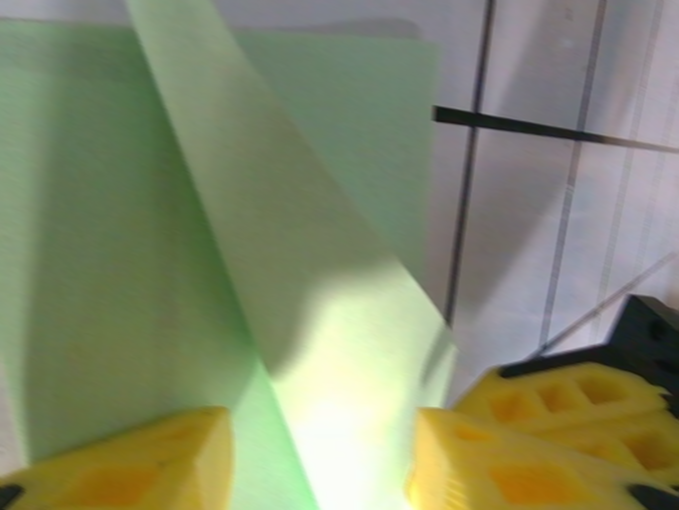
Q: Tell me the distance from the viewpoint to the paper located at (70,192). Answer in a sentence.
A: The paper located at (70,192) has a depth from the camera of 6.7 cm.
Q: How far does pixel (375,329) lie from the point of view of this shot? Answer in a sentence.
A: Pixel (375,329) sits 10.4 cm from the camera.
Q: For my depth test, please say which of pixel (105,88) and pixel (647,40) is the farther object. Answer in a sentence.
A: Given pixel (105,88) and pixel (647,40), the farther one from the lens is pixel (647,40).
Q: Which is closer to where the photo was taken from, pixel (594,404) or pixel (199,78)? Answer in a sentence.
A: Checking pixel (594,404) against pixel (199,78), the one with less depth is pixel (199,78).
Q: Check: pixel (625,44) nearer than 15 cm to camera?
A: nope
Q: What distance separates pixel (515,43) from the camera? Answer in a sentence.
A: Seen from the camera, pixel (515,43) lies at a depth of 15.9 cm.
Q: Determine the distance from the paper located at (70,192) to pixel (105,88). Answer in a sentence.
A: Measured in 3D, the distance from the paper located at (70,192) to pixel (105,88) is 1.5 cm.
